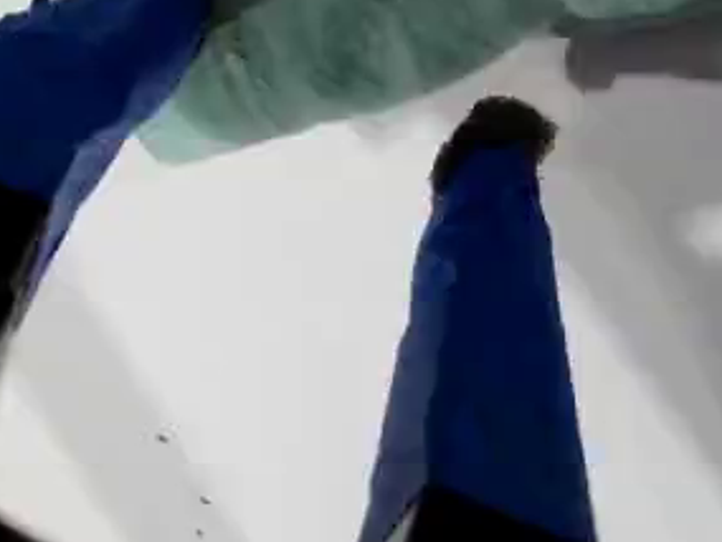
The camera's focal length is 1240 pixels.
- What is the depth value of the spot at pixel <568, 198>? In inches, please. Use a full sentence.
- The distance between the lens and the spot at pixel <568, 198> is 6.7 in.
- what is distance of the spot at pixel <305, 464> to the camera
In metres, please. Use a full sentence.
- The range from the camera to the spot at pixel <305, 464> is 0.233 m.
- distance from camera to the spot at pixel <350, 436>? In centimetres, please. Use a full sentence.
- The distance from the camera to the spot at pixel <350, 436> is 22.2 cm.
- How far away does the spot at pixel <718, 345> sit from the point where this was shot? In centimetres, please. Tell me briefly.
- The spot at pixel <718, 345> sits 17.1 cm from the camera.
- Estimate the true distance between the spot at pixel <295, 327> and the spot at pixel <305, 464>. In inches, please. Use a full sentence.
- A string stretched from the spot at pixel <295, 327> to the spot at pixel <305, 464> would measure 1.3 in.
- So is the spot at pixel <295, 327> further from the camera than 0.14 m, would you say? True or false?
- True
